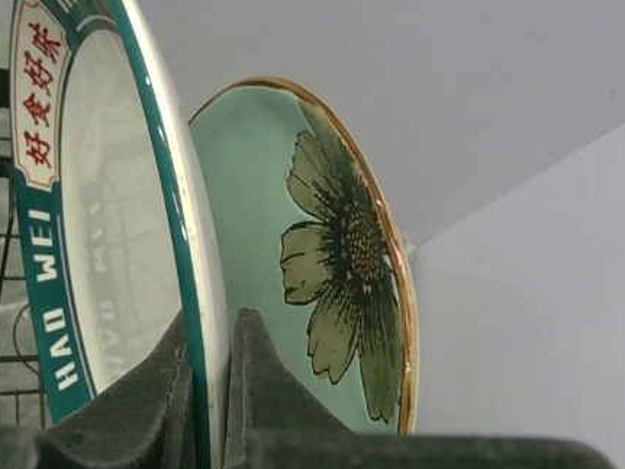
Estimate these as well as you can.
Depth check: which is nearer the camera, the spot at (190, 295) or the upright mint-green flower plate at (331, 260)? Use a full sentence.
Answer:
Comparing the spot at (190, 295) and the upright mint-green flower plate at (331, 260), the smaller distance from the camera belongs to the spot at (190, 295).
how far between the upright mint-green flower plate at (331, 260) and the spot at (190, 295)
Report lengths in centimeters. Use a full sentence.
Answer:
The upright mint-green flower plate at (331, 260) and the spot at (190, 295) sit about 10.8 cm from each other.
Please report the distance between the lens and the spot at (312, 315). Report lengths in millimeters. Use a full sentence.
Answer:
The spot at (312, 315) sits 217 mm from the camera.
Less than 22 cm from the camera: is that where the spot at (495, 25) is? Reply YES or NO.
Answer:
NO
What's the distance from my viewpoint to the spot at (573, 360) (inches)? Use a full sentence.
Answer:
The distance between the lens and the spot at (573, 360) is 21.0 in.
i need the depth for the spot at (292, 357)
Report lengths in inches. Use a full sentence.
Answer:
From the viewpoint of this photo, the spot at (292, 357) is 8.8 in away.
